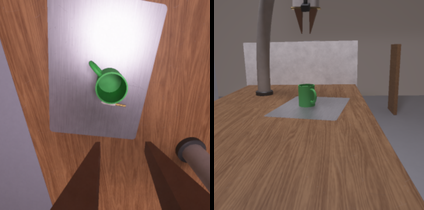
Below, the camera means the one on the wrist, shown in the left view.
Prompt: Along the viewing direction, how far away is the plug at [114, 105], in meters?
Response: Depth: 0.375 m.

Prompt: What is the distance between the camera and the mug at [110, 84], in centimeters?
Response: Looks like 36.2 cm.

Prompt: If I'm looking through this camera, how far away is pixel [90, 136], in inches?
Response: About 16.7 in.

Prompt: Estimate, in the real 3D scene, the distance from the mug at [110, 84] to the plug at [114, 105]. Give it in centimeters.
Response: 5.8 cm or so.

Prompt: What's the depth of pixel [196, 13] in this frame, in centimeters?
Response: Roughly 31.0 cm from the viewpoint.

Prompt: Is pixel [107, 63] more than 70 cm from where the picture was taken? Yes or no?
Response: no

